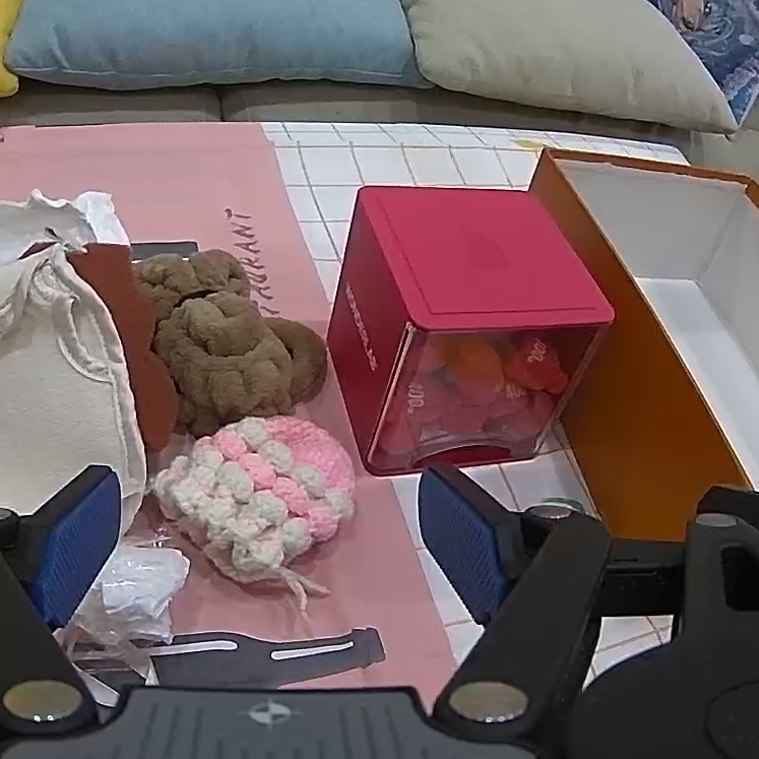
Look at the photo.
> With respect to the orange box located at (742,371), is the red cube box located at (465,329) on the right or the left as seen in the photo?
left
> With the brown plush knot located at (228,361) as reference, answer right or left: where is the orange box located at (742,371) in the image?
right
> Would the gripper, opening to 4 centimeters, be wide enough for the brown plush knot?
no
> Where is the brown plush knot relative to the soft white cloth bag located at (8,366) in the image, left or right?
right
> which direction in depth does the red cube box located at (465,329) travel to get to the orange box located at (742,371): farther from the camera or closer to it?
farther
